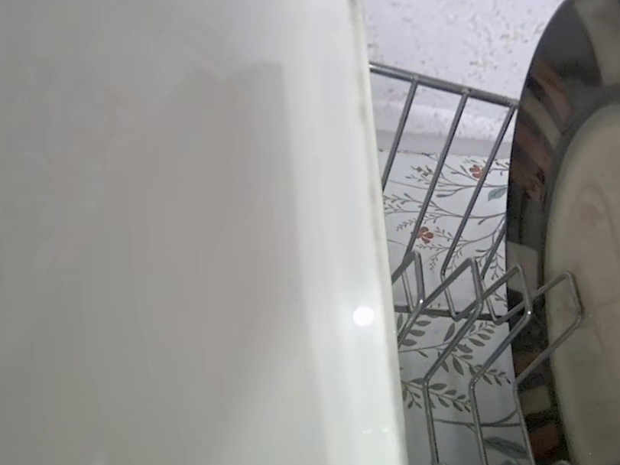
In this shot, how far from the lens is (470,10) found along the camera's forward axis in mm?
377

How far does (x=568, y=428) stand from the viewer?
0.218 metres

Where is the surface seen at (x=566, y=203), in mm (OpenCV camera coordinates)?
(106, -12, 197)

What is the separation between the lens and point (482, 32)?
0.392m

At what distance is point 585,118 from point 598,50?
26 mm

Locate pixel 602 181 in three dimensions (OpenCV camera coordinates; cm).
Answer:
(10.2, -1.7, 16.4)

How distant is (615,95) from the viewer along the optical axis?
0.462 ft

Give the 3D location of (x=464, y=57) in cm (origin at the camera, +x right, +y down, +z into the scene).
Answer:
(12.6, -13.0, 40.6)

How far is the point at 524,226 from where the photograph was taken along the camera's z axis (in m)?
0.239

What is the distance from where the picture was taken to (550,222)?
21.6 centimetres

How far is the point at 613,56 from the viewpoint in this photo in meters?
0.135

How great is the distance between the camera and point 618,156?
14.8 cm

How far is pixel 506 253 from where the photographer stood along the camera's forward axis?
0.262 metres
